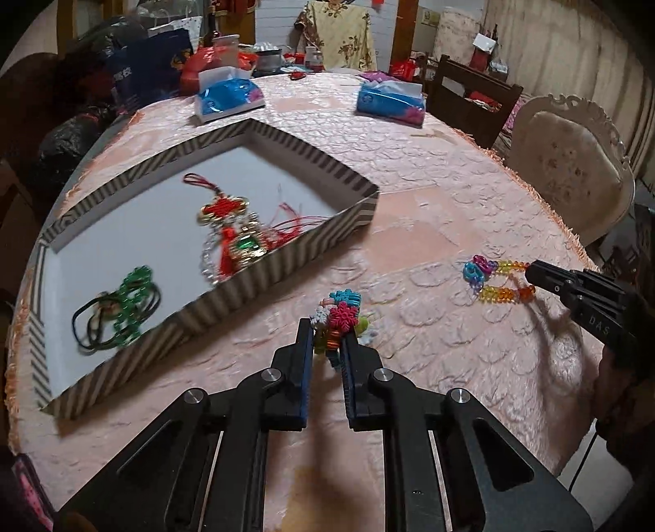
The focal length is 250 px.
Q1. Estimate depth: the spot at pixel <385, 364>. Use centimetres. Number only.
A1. 14.9

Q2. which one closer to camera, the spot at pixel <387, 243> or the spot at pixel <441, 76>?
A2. spot at pixel <387, 243>

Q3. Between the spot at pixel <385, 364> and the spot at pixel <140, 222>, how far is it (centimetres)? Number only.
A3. 26.6

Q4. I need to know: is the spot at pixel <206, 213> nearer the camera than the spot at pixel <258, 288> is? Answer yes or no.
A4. No

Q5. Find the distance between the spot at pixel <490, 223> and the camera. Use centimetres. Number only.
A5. 24.3

